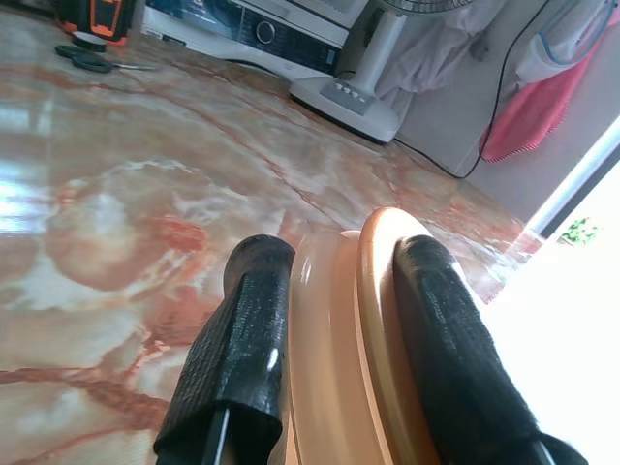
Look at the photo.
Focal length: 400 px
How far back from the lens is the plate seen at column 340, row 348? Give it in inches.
Roughly 3.0 in.
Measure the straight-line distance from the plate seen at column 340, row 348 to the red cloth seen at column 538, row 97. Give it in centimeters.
About 87.0 cm.
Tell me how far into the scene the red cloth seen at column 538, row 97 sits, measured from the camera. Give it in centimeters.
It's 77.0 cm away.
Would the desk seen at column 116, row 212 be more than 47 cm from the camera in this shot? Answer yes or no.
No.
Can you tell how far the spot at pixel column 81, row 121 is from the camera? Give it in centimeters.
The camera is 34.4 cm from the spot at pixel column 81, row 121.
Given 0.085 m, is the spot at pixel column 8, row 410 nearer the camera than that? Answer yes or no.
No.
